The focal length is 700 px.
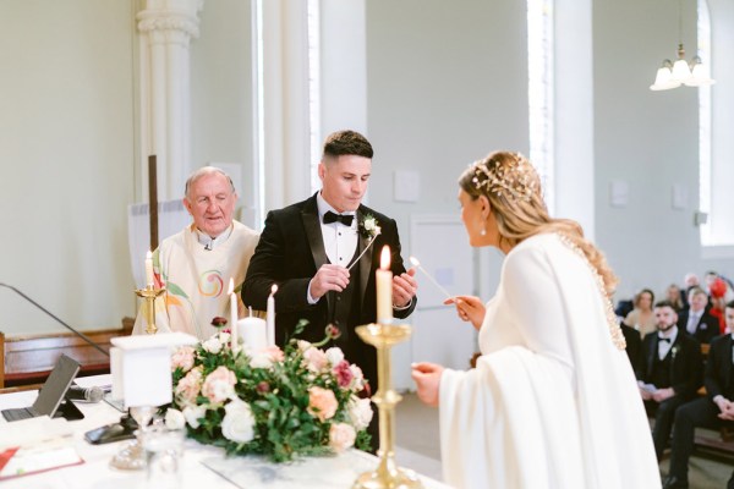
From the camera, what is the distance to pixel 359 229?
2.95 metres

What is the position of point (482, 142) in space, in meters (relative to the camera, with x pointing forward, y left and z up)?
(8.55, -1.42, 1.25)

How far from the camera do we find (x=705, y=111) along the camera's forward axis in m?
12.0

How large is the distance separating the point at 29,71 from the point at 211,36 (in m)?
1.61

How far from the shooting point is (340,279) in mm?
2439

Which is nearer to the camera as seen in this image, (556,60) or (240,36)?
(240,36)

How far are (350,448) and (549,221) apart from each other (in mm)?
858

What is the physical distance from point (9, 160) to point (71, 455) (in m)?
4.82

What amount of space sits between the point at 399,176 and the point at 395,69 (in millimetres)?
1188

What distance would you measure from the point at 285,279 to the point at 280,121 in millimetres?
2744

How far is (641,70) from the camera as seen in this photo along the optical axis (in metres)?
10.5

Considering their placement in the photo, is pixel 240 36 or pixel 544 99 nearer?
pixel 240 36

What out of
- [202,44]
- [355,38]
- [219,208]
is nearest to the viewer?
[219,208]

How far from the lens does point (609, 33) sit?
1009 cm

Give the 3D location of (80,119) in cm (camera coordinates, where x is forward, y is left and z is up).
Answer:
(616, 253, 111)

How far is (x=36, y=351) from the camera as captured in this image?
5000 millimetres

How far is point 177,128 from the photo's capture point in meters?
6.18

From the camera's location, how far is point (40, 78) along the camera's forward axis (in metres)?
5.98

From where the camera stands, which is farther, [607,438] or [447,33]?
[447,33]

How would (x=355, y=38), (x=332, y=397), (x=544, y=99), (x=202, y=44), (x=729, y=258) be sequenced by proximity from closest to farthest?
(x=332, y=397), (x=355, y=38), (x=202, y=44), (x=544, y=99), (x=729, y=258)

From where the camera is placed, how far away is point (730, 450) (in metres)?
4.98

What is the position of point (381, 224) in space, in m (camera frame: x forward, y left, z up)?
(2.97, -0.06, 0.09)

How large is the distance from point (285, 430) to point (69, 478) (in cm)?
52
